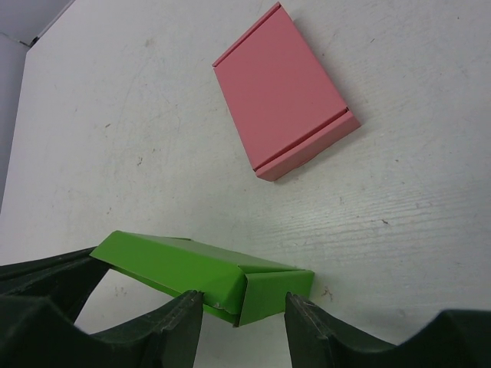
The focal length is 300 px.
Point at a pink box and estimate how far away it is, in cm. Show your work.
Location: (288, 110)
Edges: (234, 120), (319, 64)
Apparent span = √((319 - 234)² + (120 - 64)²) = 102 px
Actual span ≈ 7.6 cm
Depth = focal length · actual span / apparent span = 300 · 7.6 / 102 = 22.4 cm
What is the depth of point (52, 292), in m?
0.191
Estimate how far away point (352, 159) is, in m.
0.206
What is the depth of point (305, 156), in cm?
21.5
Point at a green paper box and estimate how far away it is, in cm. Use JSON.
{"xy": [244, 287], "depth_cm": 14.5}
